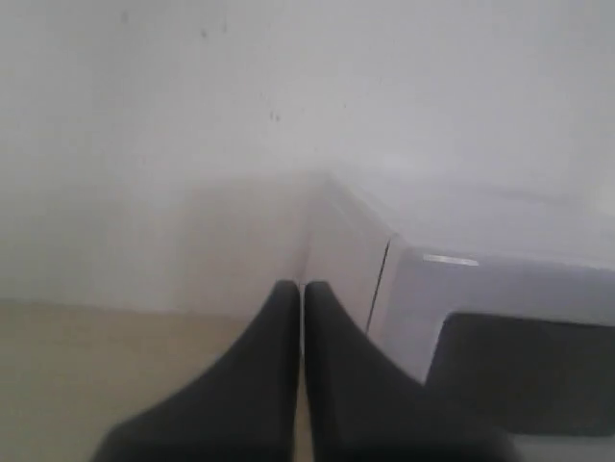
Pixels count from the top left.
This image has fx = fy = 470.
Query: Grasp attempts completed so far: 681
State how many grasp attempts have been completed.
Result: 681 grasp attempts
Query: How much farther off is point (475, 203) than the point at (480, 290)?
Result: 21.3 centimetres
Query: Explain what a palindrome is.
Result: A palindrome is a word or phrase that reads the same forwards and backwards, such as "level".
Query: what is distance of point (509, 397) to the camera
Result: 43.4 centimetres
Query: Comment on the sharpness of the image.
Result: The image is soft and somewhat blurry, with little fine detail.
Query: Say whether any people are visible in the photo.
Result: No, none are visible
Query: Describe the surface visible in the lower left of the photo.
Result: A plain tan surface
